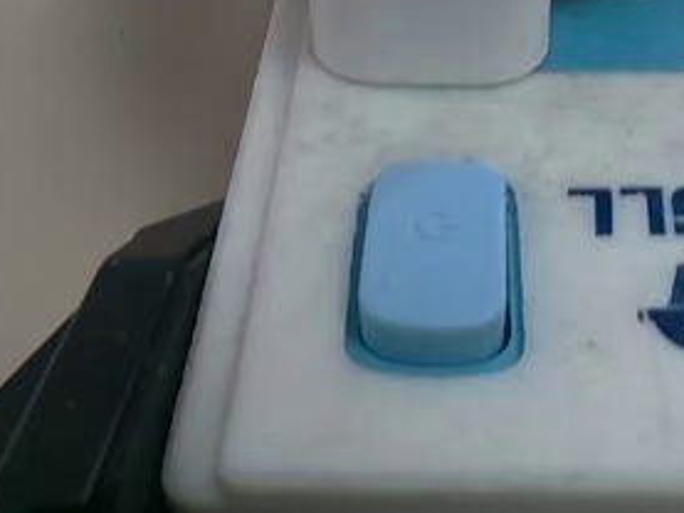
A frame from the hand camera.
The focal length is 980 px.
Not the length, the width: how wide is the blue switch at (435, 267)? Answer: My estimate is 1.3 cm.
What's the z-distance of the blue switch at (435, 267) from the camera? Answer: 7.2 cm from the camera.
